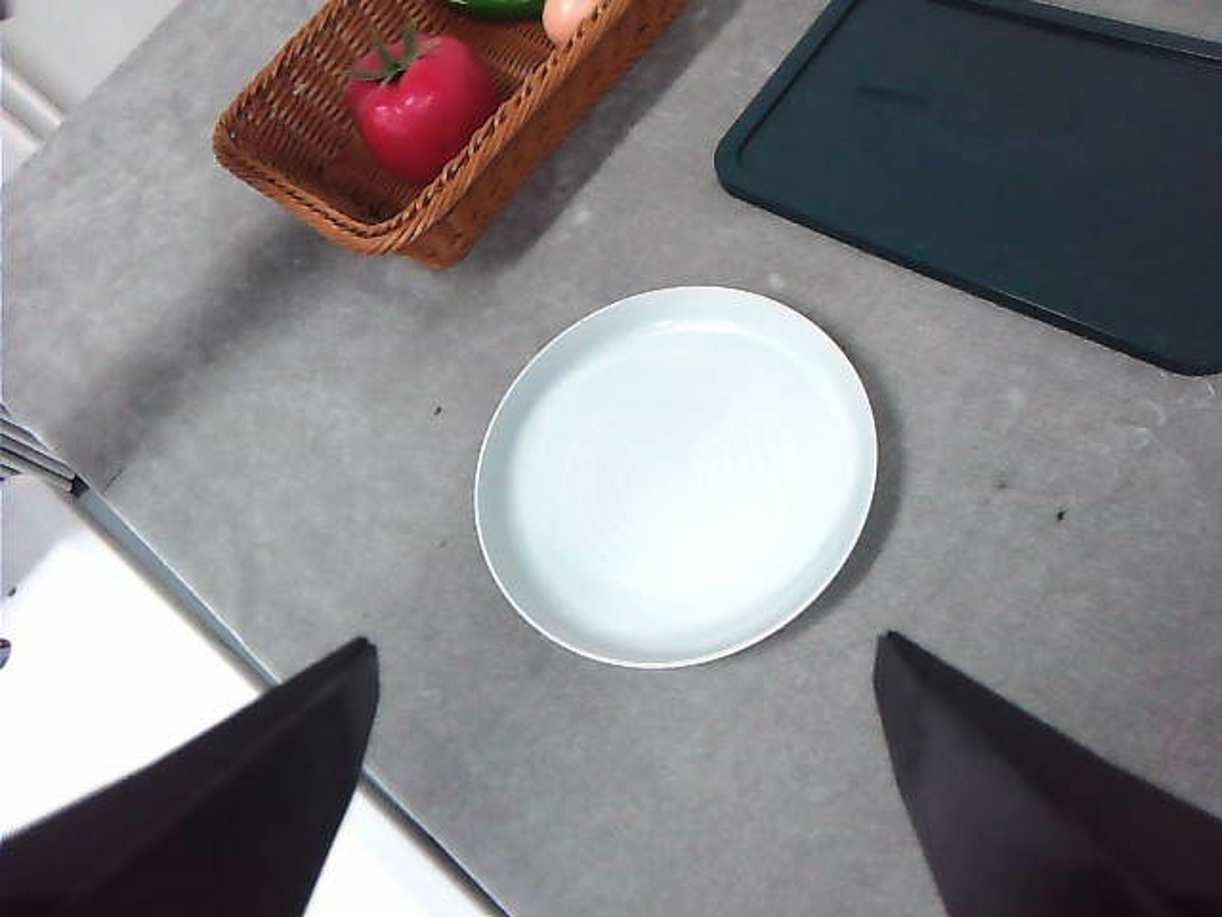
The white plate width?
About 7.3 inches.
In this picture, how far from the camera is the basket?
About 21.4 inches.
